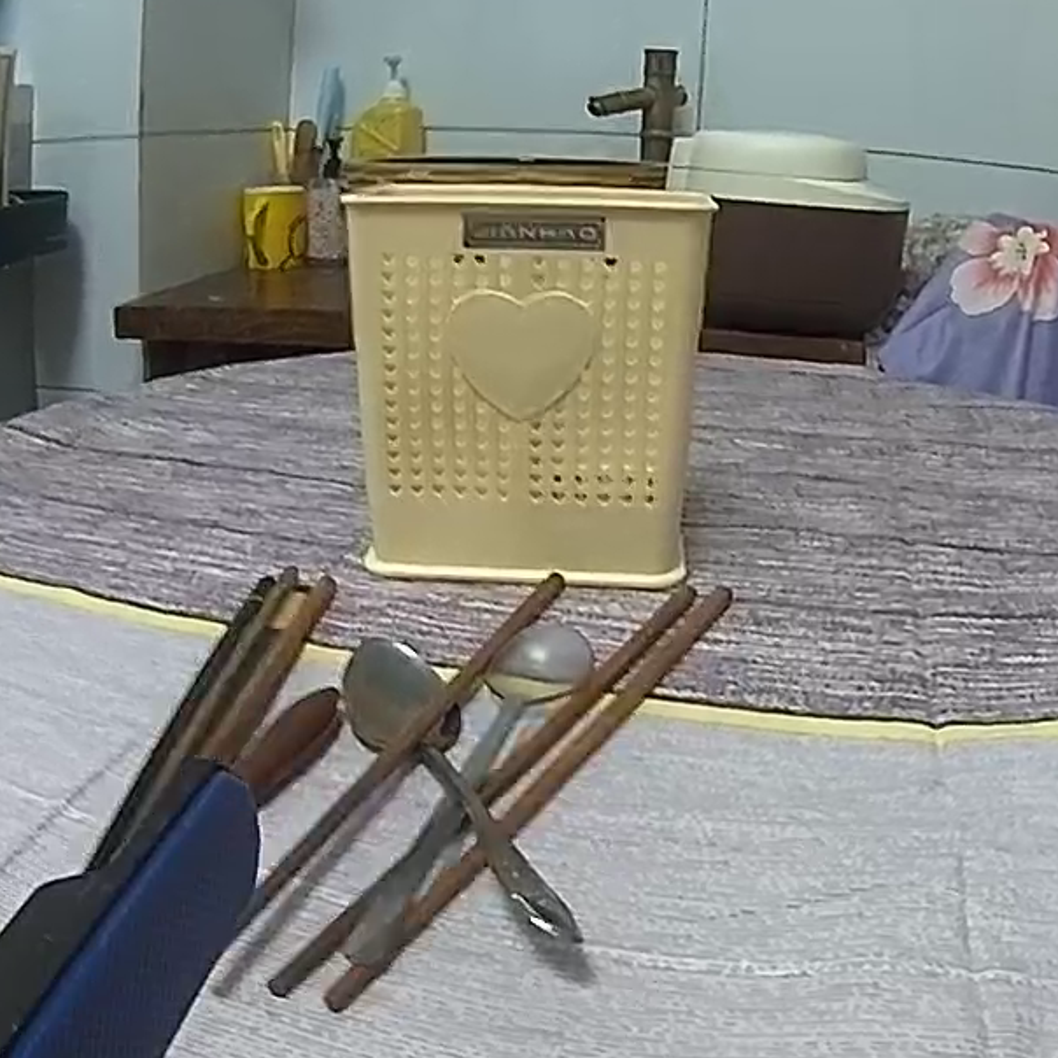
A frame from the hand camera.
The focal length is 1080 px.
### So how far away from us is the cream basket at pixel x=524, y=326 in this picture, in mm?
401 millimetres.

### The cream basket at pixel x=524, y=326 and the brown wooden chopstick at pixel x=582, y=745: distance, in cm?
16.3 centimetres.

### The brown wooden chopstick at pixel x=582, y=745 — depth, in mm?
315 millimetres.

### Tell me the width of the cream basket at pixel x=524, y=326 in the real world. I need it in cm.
12.9 centimetres.

